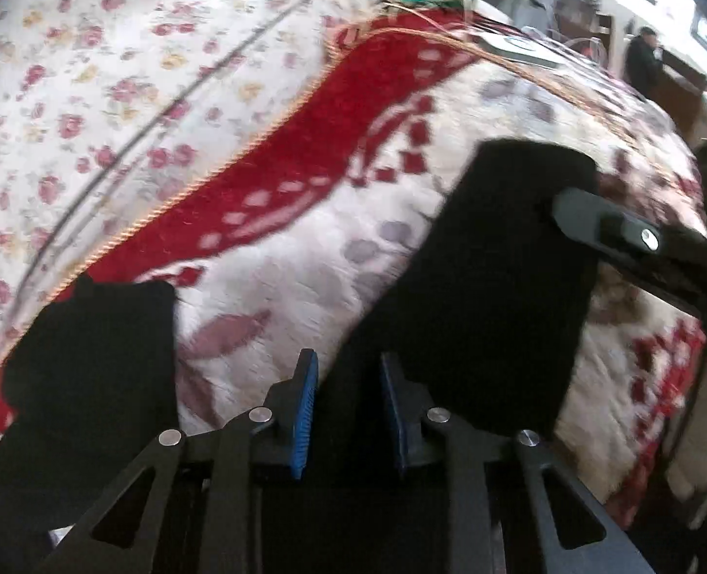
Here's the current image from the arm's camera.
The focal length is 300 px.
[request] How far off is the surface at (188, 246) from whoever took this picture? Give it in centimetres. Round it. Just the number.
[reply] 21
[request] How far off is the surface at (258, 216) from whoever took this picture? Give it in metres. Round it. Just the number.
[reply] 0.23
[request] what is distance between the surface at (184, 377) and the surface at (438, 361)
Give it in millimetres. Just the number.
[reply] 134
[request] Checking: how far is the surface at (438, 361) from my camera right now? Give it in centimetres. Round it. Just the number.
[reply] 14
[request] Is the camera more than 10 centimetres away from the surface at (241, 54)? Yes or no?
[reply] yes
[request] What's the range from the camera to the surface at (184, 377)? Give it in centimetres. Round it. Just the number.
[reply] 14
